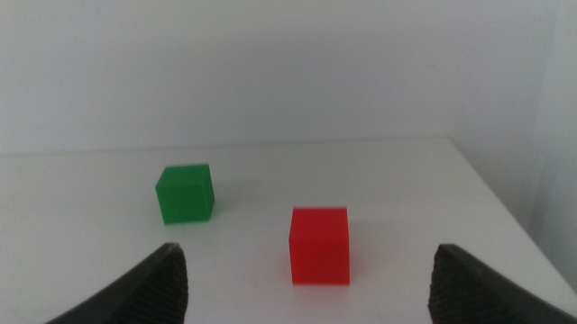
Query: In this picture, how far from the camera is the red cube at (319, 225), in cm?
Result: 35.2
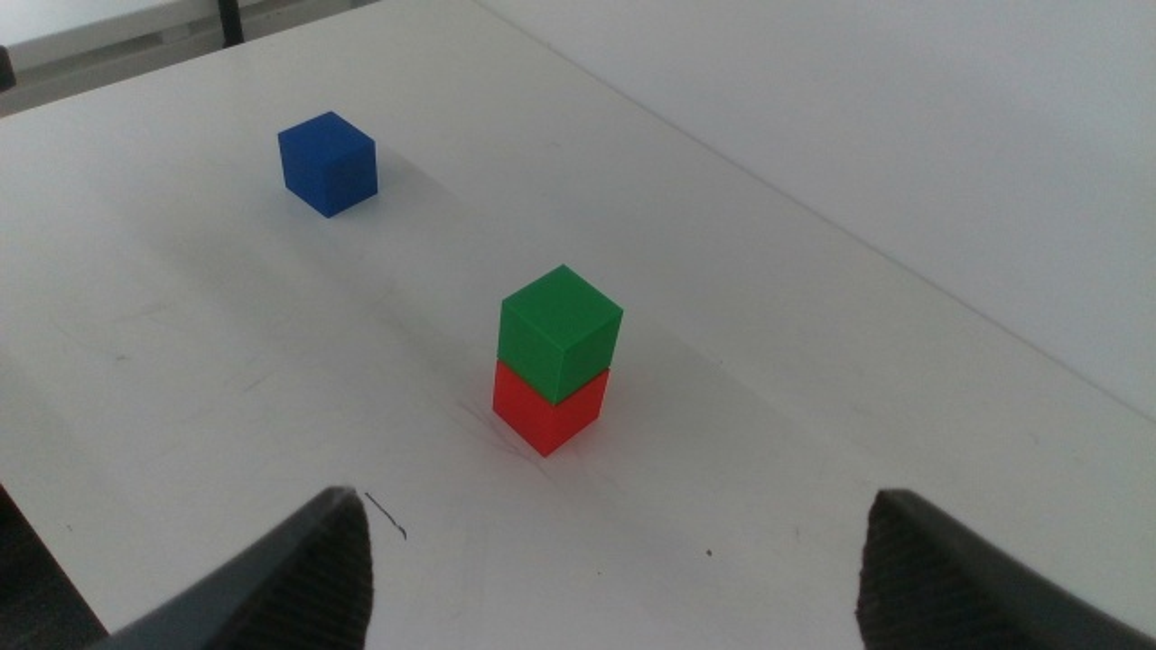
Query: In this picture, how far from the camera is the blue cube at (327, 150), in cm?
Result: 59.6
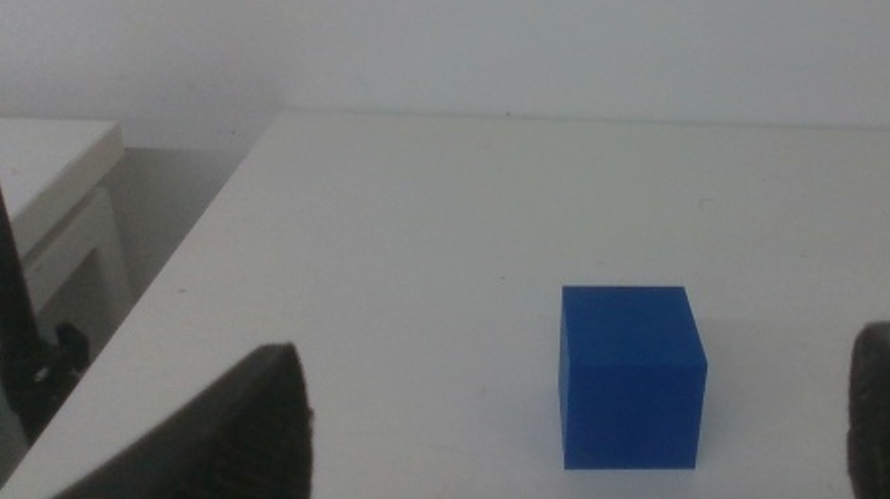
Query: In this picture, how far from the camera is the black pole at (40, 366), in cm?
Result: 48.5
